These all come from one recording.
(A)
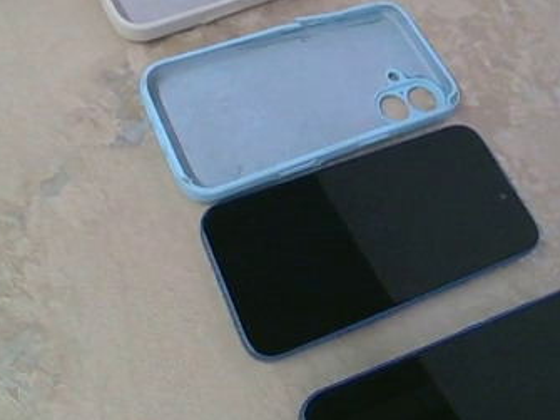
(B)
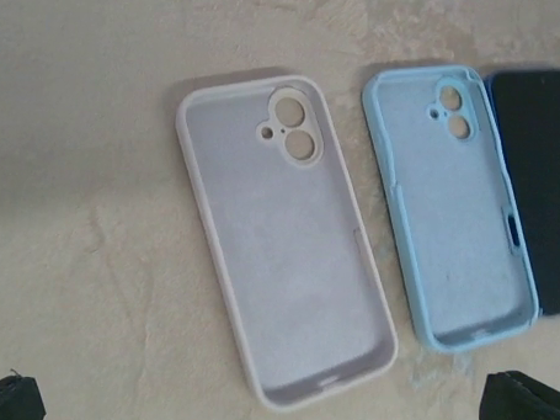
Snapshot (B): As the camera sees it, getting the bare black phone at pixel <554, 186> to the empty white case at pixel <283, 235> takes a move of 6.5 inches to the left, 1.1 inches down and 1.9 inches back.
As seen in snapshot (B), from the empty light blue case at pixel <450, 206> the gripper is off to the left.
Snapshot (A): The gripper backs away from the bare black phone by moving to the left.
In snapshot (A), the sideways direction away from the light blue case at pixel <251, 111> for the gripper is right.
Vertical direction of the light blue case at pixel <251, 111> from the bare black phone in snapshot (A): up
